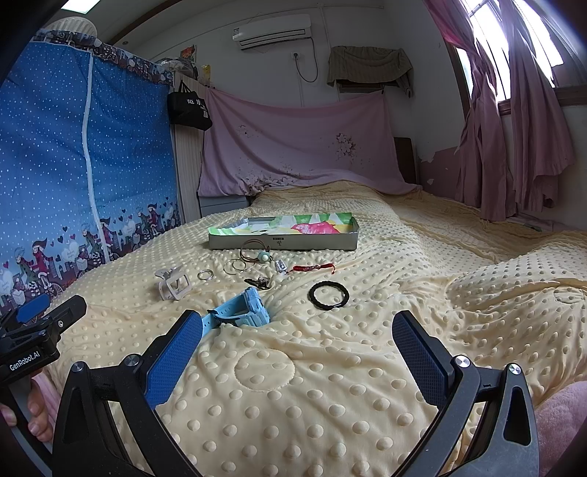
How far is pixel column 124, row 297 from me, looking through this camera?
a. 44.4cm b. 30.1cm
b.

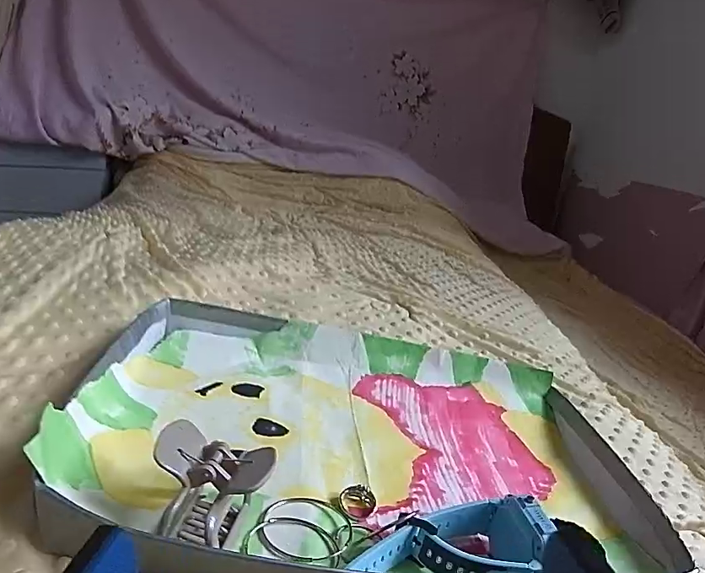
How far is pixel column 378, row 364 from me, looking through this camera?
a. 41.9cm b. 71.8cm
a.

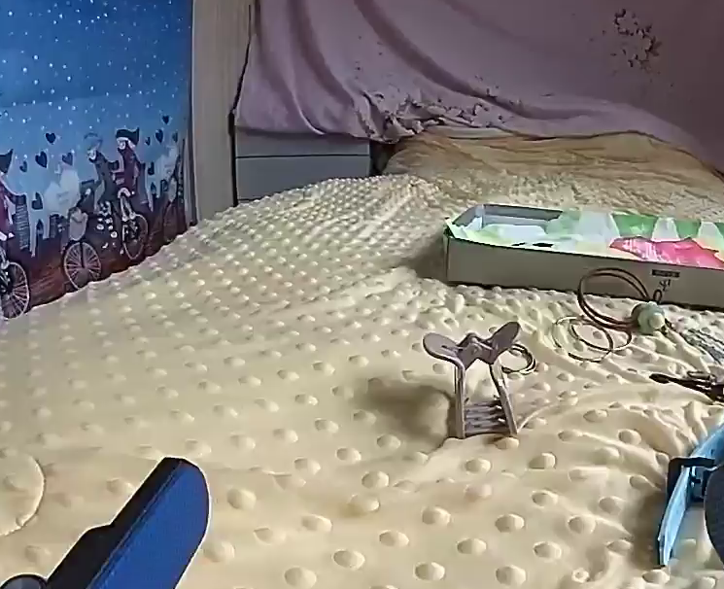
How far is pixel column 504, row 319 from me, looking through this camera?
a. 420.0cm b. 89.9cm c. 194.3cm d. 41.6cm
d.

